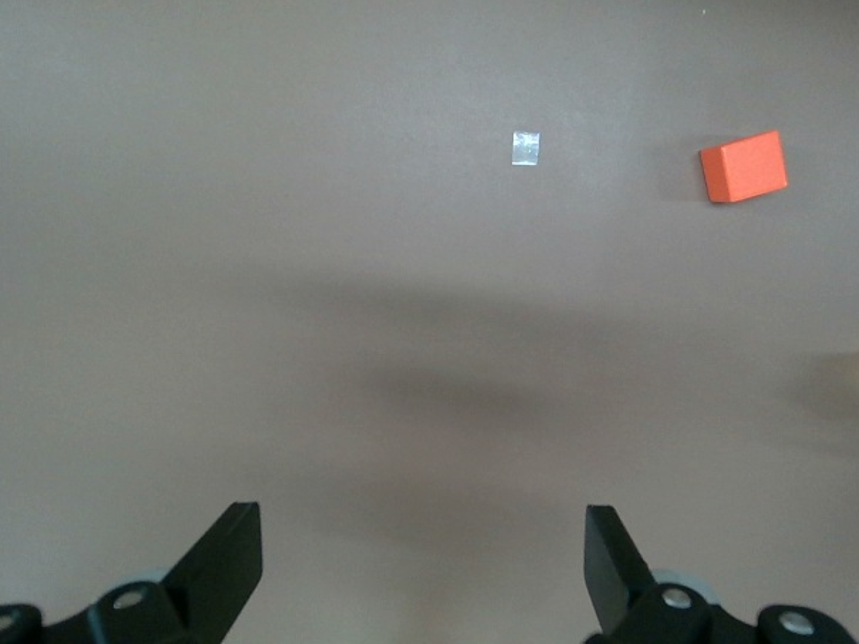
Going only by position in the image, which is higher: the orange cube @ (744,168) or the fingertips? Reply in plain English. The orange cube @ (744,168) is higher in the image.
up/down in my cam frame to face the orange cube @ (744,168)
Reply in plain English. To face the orange cube @ (744,168) head-on, the arm should shift in its camera frame up.
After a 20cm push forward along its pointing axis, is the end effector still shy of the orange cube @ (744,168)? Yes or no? yes
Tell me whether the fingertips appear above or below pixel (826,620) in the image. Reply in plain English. The fingertips appear above pixel (826,620) in the image.
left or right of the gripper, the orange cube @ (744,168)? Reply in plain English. With the gripper as reference, the orange cube @ (744,168) sits to the right.
